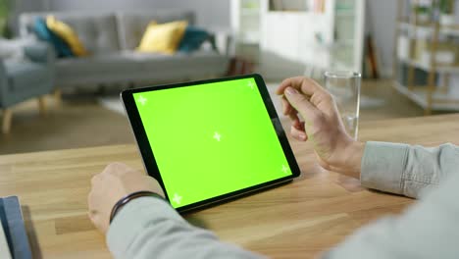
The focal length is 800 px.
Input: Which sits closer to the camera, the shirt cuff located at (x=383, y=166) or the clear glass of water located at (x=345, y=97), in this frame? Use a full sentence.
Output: The shirt cuff located at (x=383, y=166) and the clear glass of water located at (x=345, y=97) differ in depth, and the closer of them is the shirt cuff.
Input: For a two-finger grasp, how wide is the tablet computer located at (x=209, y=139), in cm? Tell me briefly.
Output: The tablet computer located at (x=209, y=139) is roughly 26 cm across.
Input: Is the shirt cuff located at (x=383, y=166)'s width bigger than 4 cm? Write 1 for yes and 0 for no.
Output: 1
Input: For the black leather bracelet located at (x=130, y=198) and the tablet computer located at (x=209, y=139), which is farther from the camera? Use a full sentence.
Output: Of the black leather bracelet located at (x=130, y=198) and the tablet computer located at (x=209, y=139), the one sitting further away is the tablet computer.
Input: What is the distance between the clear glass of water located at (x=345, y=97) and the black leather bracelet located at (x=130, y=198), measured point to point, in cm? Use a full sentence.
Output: A straight line from the clear glass of water located at (x=345, y=97) to the black leather bracelet located at (x=130, y=198) would be 57 cm long.
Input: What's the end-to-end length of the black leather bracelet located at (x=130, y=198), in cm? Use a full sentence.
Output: The length of the black leather bracelet located at (x=130, y=198) is about 6 cm.
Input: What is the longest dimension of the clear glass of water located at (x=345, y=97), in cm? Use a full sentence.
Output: The overall length of the clear glass of water located at (x=345, y=97) works out to 13 cm.
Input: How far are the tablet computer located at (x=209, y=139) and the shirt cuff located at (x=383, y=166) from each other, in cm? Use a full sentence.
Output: The estimated distance from the shirt cuff located at (x=383, y=166) to the tablet computer located at (x=209, y=139) is 28 cm.
